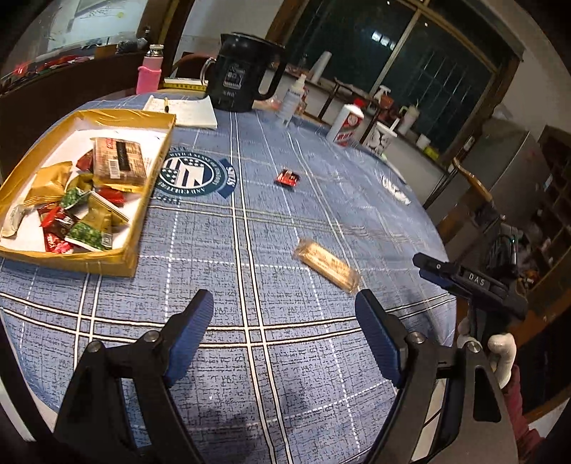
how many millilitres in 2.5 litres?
2500 millilitres
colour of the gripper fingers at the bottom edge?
black
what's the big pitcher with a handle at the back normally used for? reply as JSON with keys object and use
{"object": "pitcher", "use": "holding and pouring liquids"}
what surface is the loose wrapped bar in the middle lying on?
a table with a checked cloth
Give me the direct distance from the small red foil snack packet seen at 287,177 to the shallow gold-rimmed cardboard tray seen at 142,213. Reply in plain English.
It comes to 0.244m.
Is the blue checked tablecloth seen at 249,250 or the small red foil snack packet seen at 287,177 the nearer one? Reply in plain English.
the blue checked tablecloth
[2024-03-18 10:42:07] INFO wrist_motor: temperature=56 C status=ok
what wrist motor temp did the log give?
The wrist motor temperature was 56 C.
